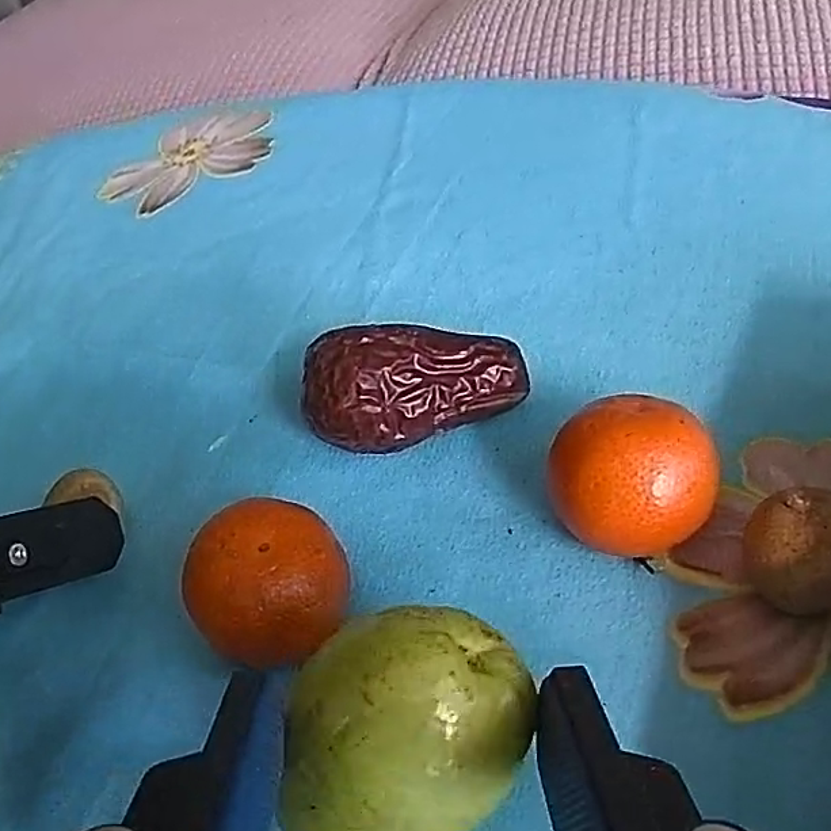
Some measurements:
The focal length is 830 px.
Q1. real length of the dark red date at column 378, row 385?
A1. around 2.1 inches

